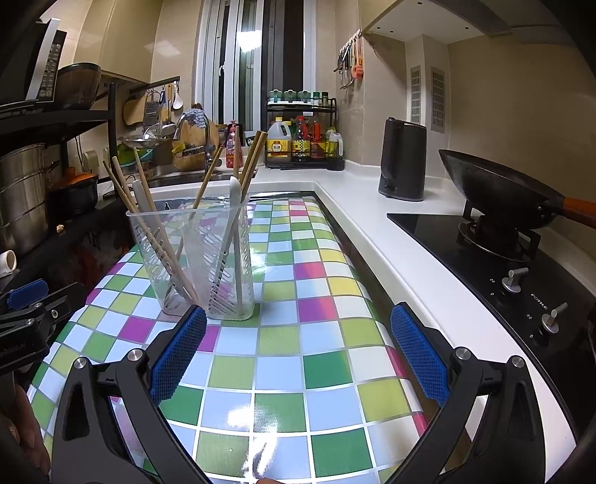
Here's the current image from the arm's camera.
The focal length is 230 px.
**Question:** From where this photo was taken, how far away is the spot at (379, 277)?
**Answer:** 0.328 m

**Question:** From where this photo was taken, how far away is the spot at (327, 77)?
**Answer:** 1.129 m

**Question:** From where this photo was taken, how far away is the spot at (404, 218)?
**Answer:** 0.473 m

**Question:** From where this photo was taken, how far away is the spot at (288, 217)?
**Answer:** 0.603 m

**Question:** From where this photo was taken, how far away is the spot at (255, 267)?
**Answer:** 0.399 m

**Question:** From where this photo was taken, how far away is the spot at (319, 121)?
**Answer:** 1.188 m

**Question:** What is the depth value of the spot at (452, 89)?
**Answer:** 0.634 m

